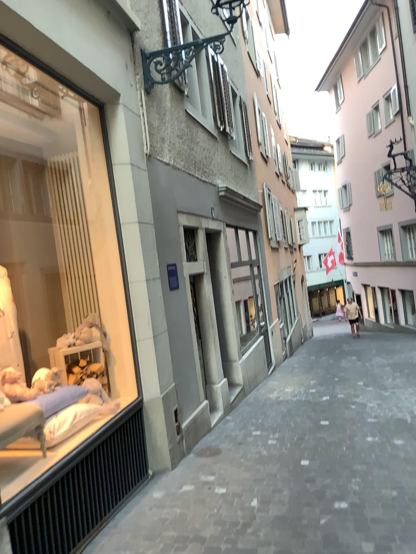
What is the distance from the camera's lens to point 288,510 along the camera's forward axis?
10.4 feet

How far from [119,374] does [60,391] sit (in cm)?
84

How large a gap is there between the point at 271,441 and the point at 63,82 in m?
3.77

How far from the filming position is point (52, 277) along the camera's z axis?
4652 millimetres

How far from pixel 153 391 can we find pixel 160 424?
1.02ft

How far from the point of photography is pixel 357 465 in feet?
12.7

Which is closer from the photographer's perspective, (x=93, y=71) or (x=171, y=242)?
(x=93, y=71)

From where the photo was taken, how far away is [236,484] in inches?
145

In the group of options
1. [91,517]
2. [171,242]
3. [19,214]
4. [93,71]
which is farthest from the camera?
[171,242]

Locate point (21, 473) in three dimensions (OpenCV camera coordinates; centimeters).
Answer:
(-102, 108, 250)

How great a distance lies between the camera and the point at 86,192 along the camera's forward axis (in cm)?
423

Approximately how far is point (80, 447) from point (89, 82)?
2757 millimetres

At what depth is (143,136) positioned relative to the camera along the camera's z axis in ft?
15.0

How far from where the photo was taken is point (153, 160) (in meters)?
4.72

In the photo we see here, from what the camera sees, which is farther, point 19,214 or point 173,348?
point 173,348

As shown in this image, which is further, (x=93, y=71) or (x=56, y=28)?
(x=93, y=71)

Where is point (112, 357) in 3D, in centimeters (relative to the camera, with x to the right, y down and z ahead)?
(-87, 74, 417)

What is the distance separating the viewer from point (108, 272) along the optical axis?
13.6 feet

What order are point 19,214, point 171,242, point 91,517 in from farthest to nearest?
1. point 171,242
2. point 19,214
3. point 91,517

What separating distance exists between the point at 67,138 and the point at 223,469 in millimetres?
3408

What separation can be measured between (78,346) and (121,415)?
737mm

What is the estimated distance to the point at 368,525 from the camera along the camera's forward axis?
114 inches

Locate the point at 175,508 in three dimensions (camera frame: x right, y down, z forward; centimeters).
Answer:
(-24, 169, 334)
